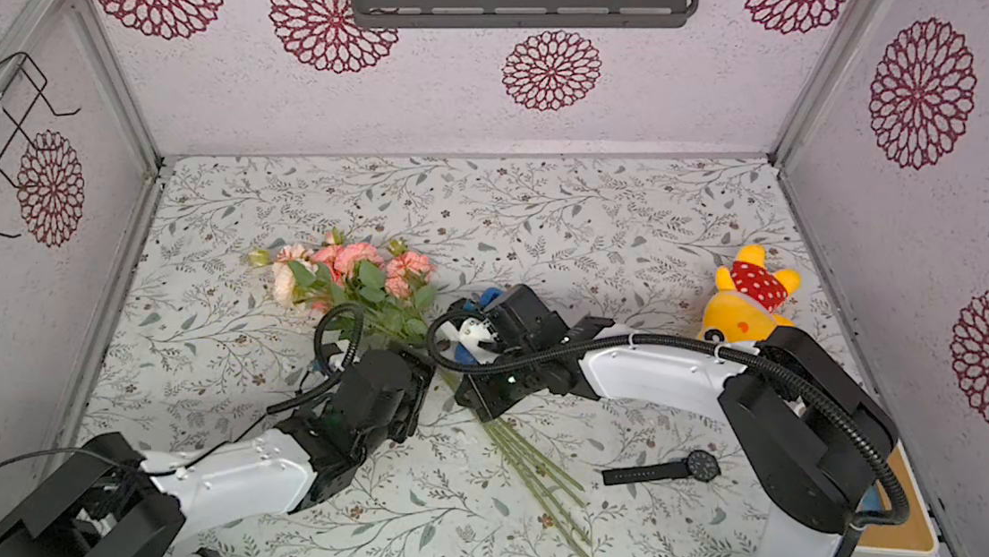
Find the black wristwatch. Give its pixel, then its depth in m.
(705, 466), 0.871 m
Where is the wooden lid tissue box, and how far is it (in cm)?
(912, 542), 76.5 cm
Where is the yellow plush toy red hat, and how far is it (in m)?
(750, 299), 0.964 m
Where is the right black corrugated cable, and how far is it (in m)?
(738, 349), 0.543 m
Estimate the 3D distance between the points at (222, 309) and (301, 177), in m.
0.294
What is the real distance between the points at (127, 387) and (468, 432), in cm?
48.8
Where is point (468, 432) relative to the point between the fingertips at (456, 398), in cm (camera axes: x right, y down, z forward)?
1.6, 4.6, 0.2
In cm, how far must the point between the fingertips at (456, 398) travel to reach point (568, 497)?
18.8
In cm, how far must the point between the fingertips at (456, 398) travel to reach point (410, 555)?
20.1
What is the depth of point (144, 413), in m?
0.924
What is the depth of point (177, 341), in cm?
99.7
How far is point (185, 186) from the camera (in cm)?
119.9
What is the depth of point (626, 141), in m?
1.264
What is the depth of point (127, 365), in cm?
97.5
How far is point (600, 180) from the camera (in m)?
1.211
